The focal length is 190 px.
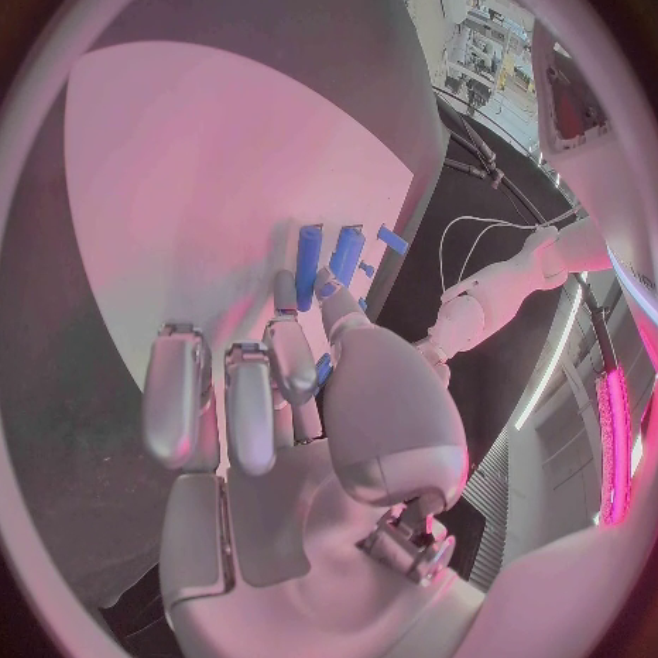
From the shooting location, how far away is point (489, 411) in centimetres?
80.6

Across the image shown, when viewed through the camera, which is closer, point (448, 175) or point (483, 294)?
point (483, 294)

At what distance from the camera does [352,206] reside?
0.171 metres

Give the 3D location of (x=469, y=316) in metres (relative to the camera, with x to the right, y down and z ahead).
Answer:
(0.273, -0.019, 0.313)

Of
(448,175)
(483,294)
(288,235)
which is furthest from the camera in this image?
(448,175)

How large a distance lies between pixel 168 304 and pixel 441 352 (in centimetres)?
40.4

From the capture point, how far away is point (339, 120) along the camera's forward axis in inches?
3.95

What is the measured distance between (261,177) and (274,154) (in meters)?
0.012

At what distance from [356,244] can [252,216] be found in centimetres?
8.9

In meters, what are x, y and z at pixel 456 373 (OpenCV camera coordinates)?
(0.665, 0.184, 0.855)

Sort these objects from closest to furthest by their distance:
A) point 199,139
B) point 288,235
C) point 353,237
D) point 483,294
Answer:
1. point 199,139
2. point 288,235
3. point 353,237
4. point 483,294

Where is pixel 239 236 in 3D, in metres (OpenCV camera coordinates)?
(-0.048, -0.040, 0.091)

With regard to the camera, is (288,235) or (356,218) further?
(356,218)

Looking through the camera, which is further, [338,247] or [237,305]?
[338,247]

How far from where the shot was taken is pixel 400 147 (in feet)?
0.624

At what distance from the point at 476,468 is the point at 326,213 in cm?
140.1

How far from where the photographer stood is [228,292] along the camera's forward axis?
104 mm

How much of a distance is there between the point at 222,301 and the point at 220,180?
0.056 m

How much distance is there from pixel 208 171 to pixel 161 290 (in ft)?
0.156

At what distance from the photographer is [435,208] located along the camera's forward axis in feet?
1.949

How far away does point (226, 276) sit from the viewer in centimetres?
9.7

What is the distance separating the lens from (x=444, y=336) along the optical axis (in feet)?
1.111

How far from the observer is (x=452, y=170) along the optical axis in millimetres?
510
